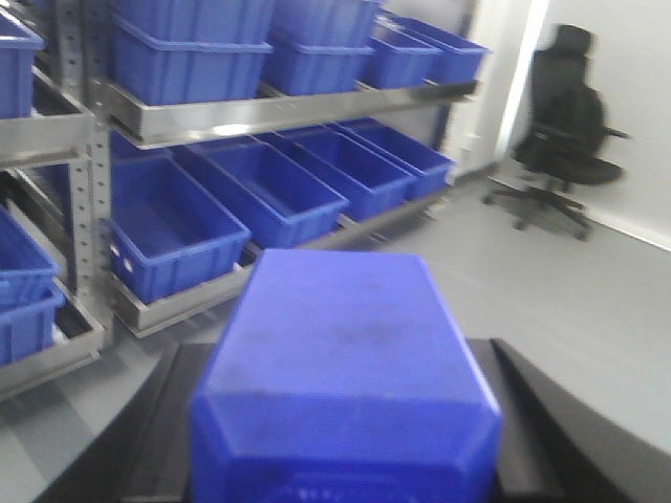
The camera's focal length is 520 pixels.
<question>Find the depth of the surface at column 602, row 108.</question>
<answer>~2.84 m</answer>
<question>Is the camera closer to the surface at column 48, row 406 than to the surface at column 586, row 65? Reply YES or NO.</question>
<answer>YES</answer>
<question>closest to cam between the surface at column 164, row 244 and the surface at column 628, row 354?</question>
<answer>The surface at column 164, row 244</answer>
